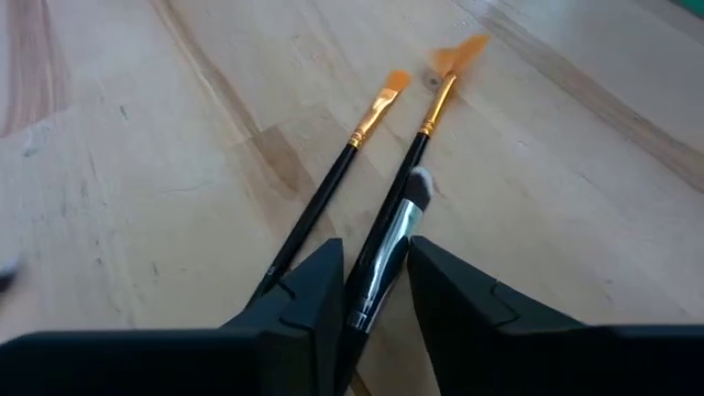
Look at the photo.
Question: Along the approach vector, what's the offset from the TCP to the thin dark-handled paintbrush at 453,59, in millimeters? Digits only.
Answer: 57

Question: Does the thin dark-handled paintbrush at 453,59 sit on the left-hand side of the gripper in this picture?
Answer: no

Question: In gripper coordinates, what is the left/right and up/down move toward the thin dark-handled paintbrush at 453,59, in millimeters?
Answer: right: 31, up: 56

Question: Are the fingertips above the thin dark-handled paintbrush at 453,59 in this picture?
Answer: no

